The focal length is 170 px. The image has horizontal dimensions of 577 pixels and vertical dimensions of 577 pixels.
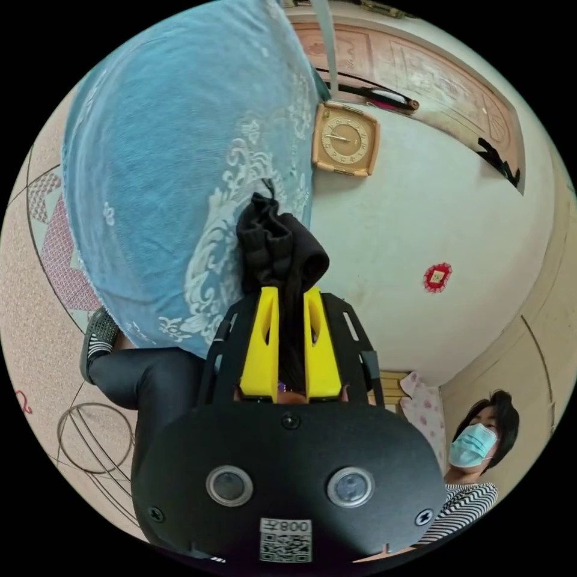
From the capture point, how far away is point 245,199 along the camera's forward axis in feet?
0.856

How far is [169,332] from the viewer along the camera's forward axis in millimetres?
210

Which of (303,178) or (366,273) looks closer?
(303,178)

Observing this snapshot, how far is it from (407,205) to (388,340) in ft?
4.826

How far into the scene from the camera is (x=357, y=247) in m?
1.206

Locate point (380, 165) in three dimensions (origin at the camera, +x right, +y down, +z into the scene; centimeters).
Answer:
(57.4, -82.5, 80.7)

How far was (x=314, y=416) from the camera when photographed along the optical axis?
0.157ft

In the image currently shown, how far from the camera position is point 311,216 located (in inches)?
43.89

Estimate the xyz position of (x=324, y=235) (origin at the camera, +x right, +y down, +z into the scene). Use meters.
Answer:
(0.254, -0.440, 1.206)

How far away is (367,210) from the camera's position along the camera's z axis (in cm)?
102.0

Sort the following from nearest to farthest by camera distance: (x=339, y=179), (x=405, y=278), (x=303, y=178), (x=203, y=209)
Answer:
1. (x=203, y=209)
2. (x=303, y=178)
3. (x=339, y=179)
4. (x=405, y=278)

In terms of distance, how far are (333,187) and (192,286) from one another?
3.707 feet

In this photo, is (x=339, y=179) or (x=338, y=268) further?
(x=338, y=268)

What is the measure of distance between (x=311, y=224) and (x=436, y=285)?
125.5 cm

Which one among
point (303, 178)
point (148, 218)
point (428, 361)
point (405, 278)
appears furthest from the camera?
point (428, 361)

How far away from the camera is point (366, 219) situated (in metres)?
1.062

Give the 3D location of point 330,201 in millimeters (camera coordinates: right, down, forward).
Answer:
(274, -634, 1042)

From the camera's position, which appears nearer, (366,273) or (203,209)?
(203,209)

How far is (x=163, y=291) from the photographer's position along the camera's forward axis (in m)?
0.168

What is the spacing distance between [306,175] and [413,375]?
2.931m

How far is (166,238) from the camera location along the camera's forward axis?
13.9 cm

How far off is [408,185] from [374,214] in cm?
32.9

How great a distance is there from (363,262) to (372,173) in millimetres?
677
